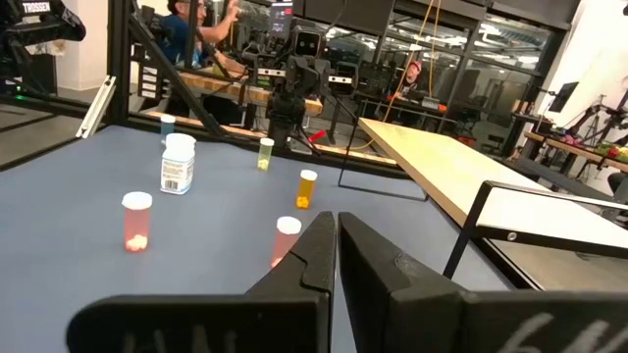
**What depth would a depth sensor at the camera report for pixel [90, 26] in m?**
3.42

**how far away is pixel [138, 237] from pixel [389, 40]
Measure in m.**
4.20

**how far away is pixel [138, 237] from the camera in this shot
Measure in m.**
0.34

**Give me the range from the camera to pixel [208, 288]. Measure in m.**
0.32

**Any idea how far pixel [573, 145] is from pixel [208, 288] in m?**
3.72

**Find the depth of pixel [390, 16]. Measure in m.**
3.88

